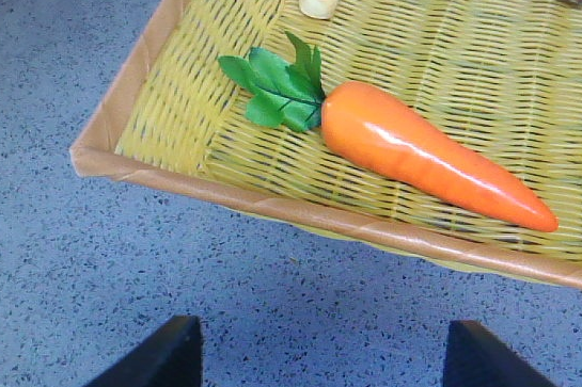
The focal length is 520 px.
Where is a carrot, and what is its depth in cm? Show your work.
Position in the image: (368, 128)
Endpoints: (236, 56), (541, 230)
Size in pixels = √((541 - 236)² + (230 - 56)²) = 351 px
Physical size ≈ 18.9 cm
Depth = focal length · physical size / size in pixels = 520 · 18.9 / 351 = 28.0 cm
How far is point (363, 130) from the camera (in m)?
0.277
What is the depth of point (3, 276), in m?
0.281
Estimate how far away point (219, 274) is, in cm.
28.6
